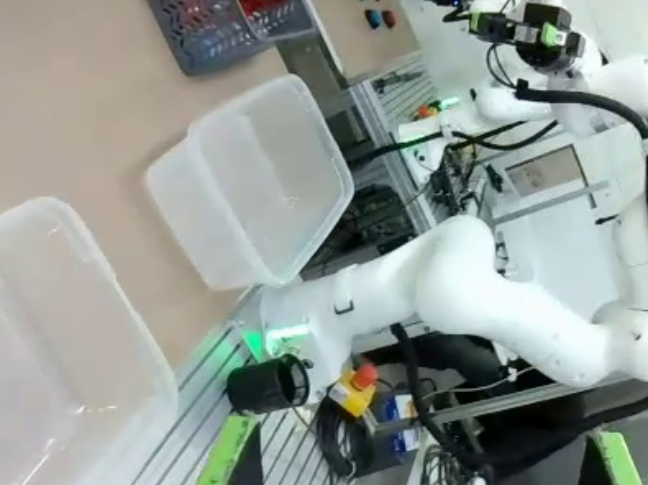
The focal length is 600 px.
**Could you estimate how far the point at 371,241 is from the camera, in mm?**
2269 millimetres

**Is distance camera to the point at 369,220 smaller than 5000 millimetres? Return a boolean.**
True

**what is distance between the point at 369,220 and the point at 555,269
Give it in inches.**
28 inches

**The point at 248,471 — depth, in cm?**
13 centimetres

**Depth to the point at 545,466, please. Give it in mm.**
2811 millimetres

